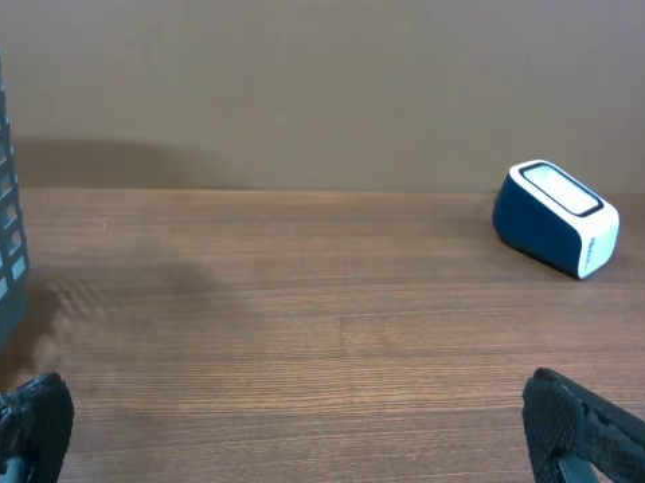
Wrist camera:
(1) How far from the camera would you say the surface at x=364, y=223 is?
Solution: about 555 millimeters
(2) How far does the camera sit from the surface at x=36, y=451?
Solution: about 78 millimeters
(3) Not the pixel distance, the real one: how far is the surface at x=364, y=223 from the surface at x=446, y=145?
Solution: about 183 millimeters
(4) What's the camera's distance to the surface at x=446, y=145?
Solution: about 629 millimeters
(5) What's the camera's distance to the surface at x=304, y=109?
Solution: about 582 millimeters
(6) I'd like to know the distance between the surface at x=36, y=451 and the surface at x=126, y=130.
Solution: about 568 millimeters
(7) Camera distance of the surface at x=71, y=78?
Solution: about 530 millimeters
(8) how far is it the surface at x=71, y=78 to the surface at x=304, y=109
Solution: about 298 millimeters
